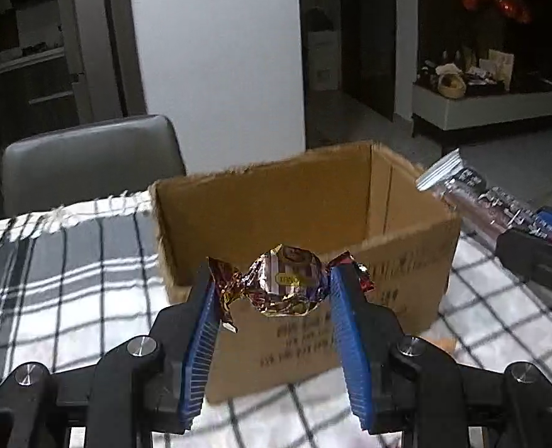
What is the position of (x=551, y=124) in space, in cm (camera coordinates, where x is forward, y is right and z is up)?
(249.0, 225.1, 73.5)

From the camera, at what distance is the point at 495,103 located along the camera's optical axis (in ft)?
6.971

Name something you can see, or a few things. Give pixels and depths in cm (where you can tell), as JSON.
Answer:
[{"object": "open cardboard box", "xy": [312, 240]}, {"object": "round foil-wrapped candy", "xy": [288, 279], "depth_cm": 12.6}]

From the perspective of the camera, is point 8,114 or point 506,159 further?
point 8,114

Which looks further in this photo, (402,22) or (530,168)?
(402,22)

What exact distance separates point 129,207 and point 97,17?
98.0 centimetres

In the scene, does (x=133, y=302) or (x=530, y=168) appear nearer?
(x=133, y=302)

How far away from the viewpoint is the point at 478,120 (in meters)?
2.157

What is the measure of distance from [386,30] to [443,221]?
2728 mm

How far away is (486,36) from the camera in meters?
2.188

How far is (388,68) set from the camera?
2645 millimetres

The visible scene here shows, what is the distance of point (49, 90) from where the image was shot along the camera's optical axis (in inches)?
106.04

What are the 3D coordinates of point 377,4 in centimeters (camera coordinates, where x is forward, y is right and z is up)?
(250.8, 78.1, 163.3)

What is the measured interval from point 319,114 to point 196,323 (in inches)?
119.51

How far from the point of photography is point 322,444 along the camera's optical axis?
0.278 meters

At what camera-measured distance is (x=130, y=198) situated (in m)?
0.617

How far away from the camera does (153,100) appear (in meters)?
1.264

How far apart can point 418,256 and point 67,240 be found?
1.603 ft
